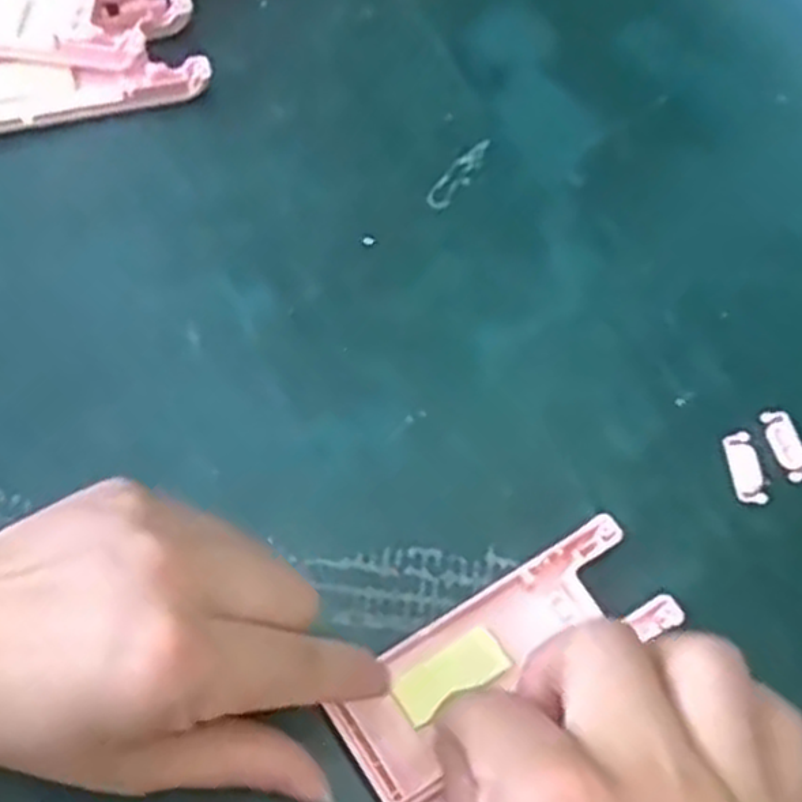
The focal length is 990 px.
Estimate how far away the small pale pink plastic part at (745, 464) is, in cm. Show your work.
Opposite edges: (735, 432), (758, 506)
Physical size ≈ 2.5 cm
Size in pixels = sqrt((758 - 735)^2 + (506 - 432)^2) = 77 px
Depth = focal length * physical size / size in pixels = 990 * 2.5 / 77 = 32.1 cm
